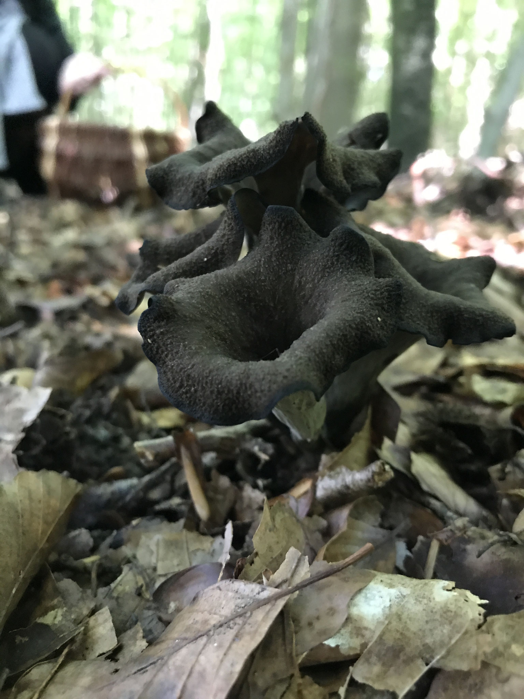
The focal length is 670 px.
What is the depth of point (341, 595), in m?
0.137
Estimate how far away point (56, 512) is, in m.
0.164
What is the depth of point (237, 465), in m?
0.199
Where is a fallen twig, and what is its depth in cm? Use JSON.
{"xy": [263, 602], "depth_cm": 13.1}
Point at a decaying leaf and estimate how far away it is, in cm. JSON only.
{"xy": [323, 606], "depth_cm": 13.6}
